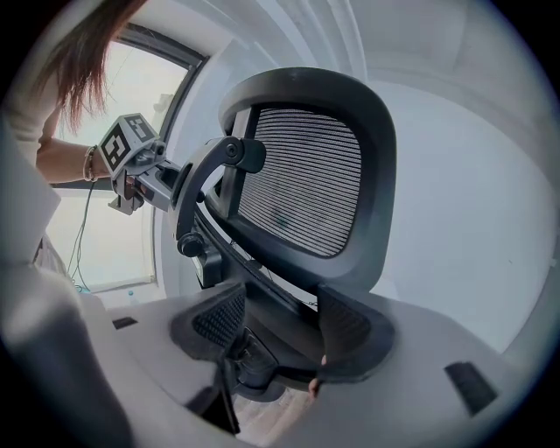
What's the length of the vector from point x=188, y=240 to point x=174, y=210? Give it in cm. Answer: 3.1 cm
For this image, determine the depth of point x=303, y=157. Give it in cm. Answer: 10.3 cm
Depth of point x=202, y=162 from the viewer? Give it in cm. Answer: 9.6 cm
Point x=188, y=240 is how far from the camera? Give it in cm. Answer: 10.0 cm
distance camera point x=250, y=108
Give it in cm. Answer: 10.5 cm
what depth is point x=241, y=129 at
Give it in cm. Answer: 11.2 cm
